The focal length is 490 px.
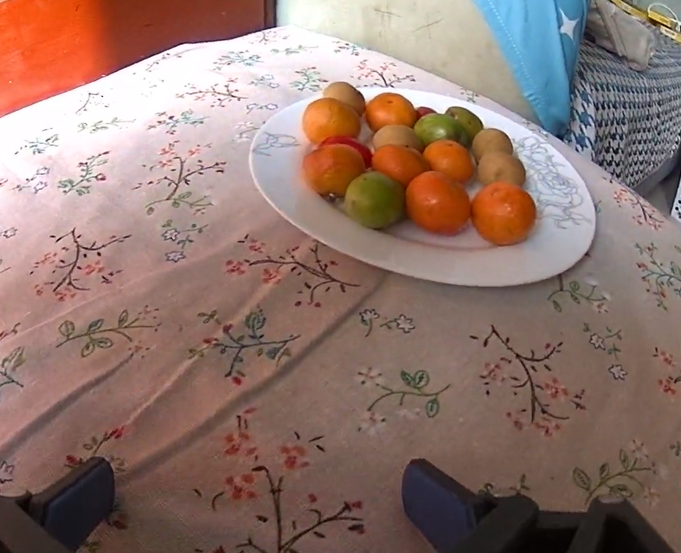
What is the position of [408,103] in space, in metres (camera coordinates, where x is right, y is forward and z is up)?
(0.046, 0.308, 0.112)

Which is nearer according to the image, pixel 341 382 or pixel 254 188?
pixel 341 382

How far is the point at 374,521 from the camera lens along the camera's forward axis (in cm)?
14.3

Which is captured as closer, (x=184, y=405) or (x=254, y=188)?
(x=184, y=405)

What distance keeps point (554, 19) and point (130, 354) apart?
1.195 feet

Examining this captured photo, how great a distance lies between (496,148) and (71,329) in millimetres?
250

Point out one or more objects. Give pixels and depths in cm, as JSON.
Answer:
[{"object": "smooth white round plate", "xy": [552, 247], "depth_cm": 24.2}, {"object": "fruits", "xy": [419, 166], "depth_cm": 25.5}]

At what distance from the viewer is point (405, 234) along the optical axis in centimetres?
24.2

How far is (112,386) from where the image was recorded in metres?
0.17

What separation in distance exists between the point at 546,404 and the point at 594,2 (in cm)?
53.2

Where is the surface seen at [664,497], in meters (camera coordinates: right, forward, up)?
(0.139, 0.159, -0.082)

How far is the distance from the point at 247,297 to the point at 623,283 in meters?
0.20

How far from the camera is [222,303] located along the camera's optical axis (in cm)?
20.8

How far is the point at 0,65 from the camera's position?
0.33 metres

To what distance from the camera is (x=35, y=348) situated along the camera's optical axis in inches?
6.90

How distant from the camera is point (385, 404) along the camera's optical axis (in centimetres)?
17.9

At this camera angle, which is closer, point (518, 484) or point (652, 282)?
point (518, 484)

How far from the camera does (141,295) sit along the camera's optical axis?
0.20 m
